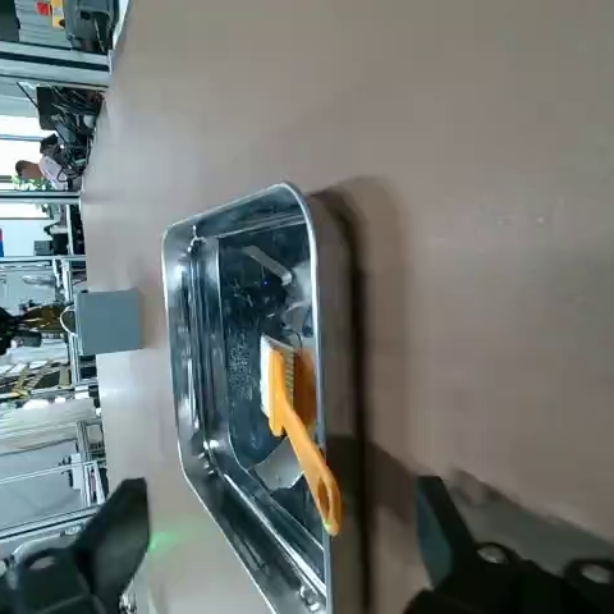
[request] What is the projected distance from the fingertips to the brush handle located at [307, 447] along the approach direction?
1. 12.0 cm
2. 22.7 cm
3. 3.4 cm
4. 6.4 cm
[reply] 3
